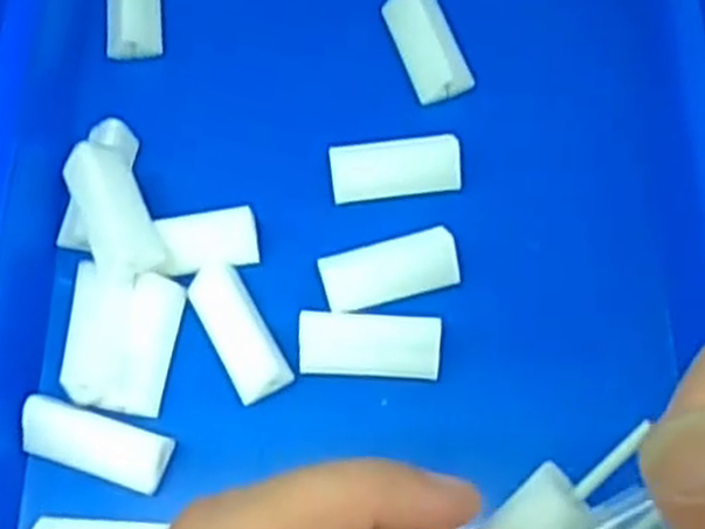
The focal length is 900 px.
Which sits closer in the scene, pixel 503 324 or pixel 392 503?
pixel 392 503

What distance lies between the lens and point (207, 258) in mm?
304

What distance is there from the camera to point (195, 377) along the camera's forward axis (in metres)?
0.299

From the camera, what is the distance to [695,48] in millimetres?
315

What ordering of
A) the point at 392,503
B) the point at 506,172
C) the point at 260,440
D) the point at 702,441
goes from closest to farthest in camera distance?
the point at 702,441
the point at 392,503
the point at 260,440
the point at 506,172

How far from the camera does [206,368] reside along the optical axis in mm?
300

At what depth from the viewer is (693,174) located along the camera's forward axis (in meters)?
0.298

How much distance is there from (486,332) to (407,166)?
0.218 feet

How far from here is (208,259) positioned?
0.997ft

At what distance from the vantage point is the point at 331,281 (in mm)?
303

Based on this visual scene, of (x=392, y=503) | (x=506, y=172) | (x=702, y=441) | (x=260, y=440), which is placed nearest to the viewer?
(x=702, y=441)

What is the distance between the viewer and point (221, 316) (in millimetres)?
301

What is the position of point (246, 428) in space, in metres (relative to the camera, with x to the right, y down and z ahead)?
(-0.034, 0.053, 0.293)

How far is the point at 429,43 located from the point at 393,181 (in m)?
0.057

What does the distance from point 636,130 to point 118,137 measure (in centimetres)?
18.3

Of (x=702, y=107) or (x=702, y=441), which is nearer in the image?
(x=702, y=441)

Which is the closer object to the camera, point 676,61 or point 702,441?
point 702,441

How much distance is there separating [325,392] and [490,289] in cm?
6.5

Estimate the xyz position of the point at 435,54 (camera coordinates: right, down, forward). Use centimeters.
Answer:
(3.1, -7.8, 33.5)

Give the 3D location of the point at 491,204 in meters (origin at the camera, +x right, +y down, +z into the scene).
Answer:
(0.049, -0.021, 0.320)

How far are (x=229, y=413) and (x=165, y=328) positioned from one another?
0.120ft

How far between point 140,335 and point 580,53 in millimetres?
187

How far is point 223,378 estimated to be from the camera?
0.297 m
